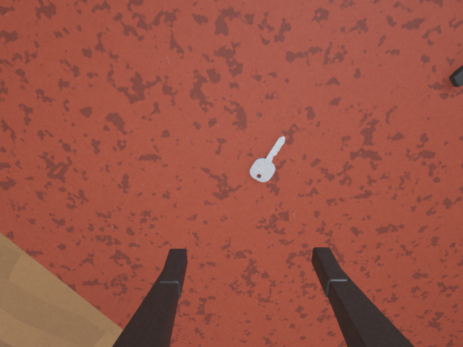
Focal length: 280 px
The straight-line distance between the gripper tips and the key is 4.4 inches.
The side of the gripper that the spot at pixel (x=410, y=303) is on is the right.
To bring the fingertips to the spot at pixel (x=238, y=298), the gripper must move 0.0 inches left, 5.6 inches down and 4.4 inches forward.
